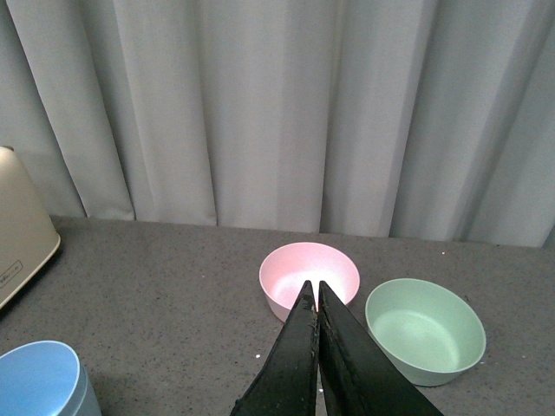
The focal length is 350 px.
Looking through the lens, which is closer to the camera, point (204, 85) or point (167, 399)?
point (167, 399)

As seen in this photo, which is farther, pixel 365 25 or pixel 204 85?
pixel 204 85

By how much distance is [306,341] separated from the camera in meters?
0.074

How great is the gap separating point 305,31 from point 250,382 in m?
0.391

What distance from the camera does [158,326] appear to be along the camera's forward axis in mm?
408

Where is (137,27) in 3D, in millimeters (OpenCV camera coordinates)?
(-162, -214, 395)

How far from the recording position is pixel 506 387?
346 millimetres

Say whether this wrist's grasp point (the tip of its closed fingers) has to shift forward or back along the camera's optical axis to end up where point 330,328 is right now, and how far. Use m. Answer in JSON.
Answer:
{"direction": "back", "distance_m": 0.022}

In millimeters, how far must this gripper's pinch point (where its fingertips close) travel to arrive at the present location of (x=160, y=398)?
310

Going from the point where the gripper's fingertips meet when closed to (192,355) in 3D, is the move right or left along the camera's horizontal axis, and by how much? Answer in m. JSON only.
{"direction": "left", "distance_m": 0.102}

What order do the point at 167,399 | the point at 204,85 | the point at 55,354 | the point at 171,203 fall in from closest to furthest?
the point at 55,354 < the point at 167,399 < the point at 204,85 < the point at 171,203

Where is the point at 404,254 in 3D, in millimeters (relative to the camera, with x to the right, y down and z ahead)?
(193, 64, 526)

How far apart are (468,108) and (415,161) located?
0.333 feet

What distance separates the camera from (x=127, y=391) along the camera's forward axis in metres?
0.341

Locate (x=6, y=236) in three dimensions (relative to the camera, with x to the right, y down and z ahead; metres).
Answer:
(-0.330, 0.029, 0.416)

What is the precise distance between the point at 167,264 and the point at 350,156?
1.018ft

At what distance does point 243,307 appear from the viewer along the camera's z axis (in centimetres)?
43.3

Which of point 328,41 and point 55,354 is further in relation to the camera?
point 328,41

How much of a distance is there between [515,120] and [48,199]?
741mm

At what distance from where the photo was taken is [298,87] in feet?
1.419

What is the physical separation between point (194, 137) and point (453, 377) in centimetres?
42.2

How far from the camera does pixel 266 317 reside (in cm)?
41.9

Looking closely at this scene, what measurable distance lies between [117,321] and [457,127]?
1.676ft

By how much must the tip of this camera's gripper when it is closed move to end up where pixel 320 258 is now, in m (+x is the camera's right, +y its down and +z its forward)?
(0.049, 0.040, 0.366)

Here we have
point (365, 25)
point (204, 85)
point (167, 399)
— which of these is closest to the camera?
point (167, 399)

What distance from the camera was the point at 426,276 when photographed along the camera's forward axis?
0.484 meters

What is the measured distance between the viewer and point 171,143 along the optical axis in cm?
48.8
